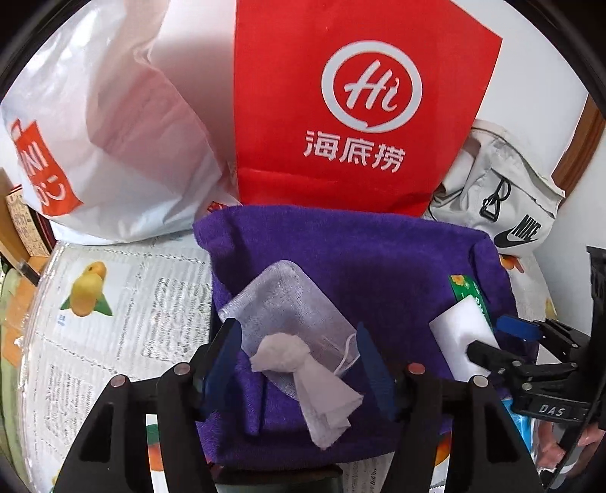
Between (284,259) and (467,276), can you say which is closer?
(284,259)

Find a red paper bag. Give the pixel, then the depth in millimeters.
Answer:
[341,102], 153 millimeters

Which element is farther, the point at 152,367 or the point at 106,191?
the point at 152,367

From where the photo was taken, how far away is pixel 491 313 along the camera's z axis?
213 millimetres

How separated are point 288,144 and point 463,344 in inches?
9.40

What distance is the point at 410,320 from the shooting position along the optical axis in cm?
20.1

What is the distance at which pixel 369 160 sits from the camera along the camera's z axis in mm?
198

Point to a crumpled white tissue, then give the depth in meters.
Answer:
[303,372], 0.141 meters

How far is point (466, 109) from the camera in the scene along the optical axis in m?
0.137

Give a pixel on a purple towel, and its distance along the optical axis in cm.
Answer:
(363, 258), 23.0 cm

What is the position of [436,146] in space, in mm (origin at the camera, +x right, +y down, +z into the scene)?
(134, -113, 177)

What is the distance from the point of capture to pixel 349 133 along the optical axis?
177mm

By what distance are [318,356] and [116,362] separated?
17.2 cm

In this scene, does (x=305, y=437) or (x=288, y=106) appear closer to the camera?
(x=305, y=437)

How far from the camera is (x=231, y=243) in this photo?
0.186m

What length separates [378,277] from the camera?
222mm

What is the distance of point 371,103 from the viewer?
15.0 cm

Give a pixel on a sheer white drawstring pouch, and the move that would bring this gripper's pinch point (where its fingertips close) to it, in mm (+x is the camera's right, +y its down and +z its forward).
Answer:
(287, 303), offset (-9, -4, 49)

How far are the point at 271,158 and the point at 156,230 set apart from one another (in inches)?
5.11

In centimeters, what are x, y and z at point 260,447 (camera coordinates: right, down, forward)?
(-2.6, 12.0, 11.6)

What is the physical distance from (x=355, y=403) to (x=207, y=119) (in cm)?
28.7

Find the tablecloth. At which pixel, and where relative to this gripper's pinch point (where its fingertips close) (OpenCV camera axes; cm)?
(125, 303), offset (-16.1, 0.2, 4.0)

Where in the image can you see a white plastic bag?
[106, 132]
